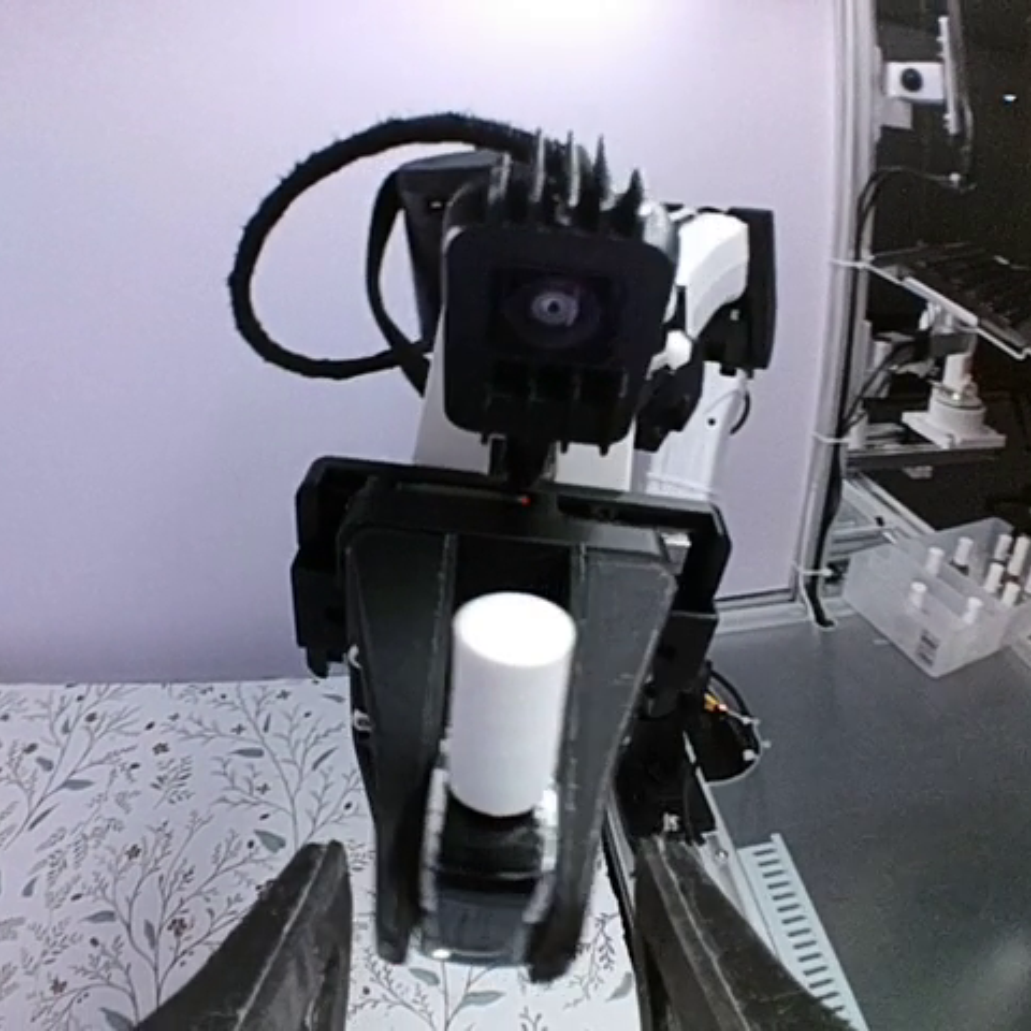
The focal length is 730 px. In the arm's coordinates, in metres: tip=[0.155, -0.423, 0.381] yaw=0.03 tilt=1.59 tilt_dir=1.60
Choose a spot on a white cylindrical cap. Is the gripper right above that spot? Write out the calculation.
White cylindrical cap: at (512, 639)
Spot straight below the gripper: (495, 921)
Error right in the picture: about 0.004 m
Error up in the picture: about 0.016 m
Picture right, in the arm's axes = (cos(yaw), sin(yaw)) = (cos(0.03), sin(0.03)) = (1.000, 0.030)
Picture up, in the arm's axes = (-sin(yaw), cos(yaw)) = (-0.030, 1.000)
Move = error right * picture right + error up * picture up = 0.004 * (1.000, 0.030) + 0.016 * (-0.030, 1.000) = (0.004, 0.016) m
Target = tip + move = (0.155, -0.423) + (0.004, 0.016) = (0.159, -0.407) m
Distance to move = sqrt(0.004^2 + 0.016^2) = 0.016 m
Lined up (within 0.02 m)? 0.016 < 0.02, so yes
